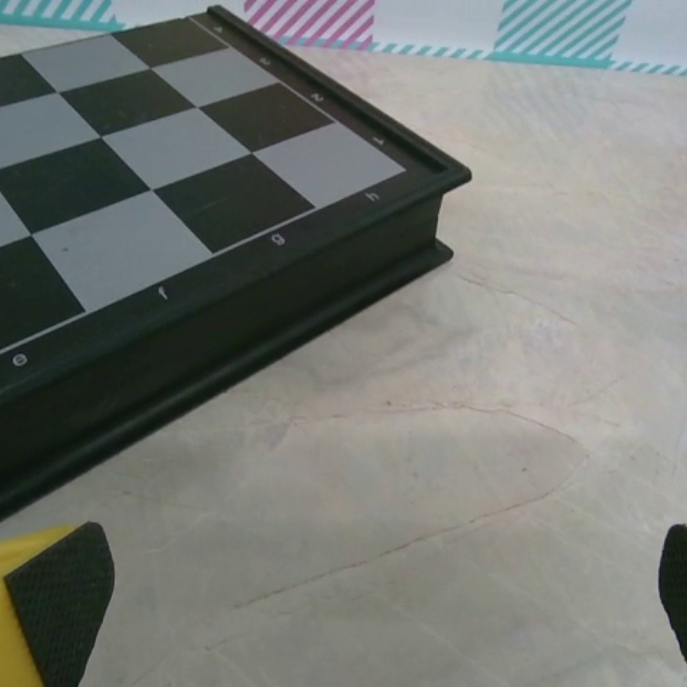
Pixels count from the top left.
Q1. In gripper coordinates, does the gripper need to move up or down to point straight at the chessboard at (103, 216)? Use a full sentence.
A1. For pointing at the chessboard at (103, 216), the required vertical shift in the gripper frame is up.

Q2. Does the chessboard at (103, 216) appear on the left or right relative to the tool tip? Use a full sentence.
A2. The chessboard at (103, 216) is positioned to the gripper's left.

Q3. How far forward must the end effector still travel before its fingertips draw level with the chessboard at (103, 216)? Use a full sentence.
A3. Along the gripper's pointing direction, the chessboard at (103, 216) lies ahead of the fingertips by 11.2 cm.

